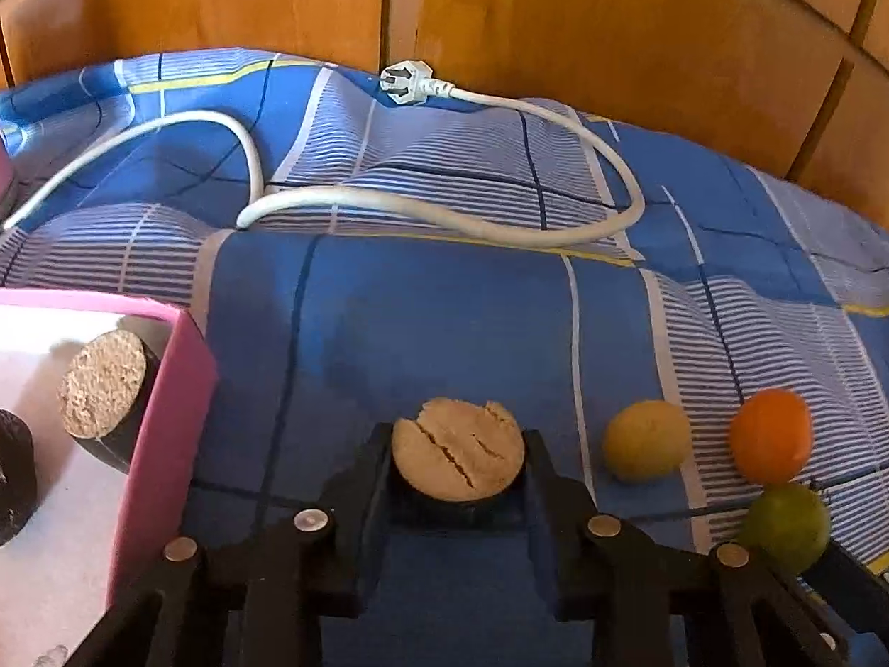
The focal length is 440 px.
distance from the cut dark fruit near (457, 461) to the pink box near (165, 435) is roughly 2.8 in
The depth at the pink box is 3.3 in.
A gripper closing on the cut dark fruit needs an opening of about 1.3 in.
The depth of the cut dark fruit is 3.9 in.
